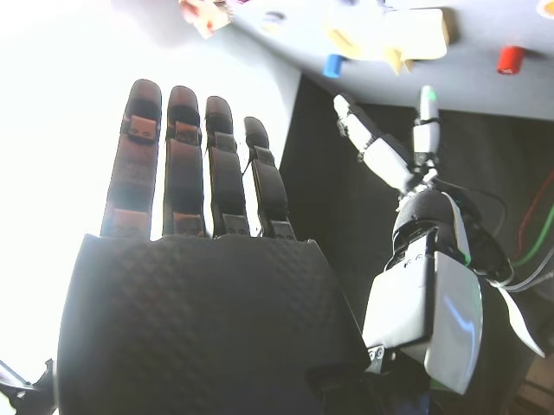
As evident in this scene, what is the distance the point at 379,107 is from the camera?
2.752 feet

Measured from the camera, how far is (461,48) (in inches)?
16.89

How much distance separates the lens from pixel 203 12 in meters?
0.327

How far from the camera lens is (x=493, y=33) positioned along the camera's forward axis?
36.8 centimetres

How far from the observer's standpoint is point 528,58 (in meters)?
0.407
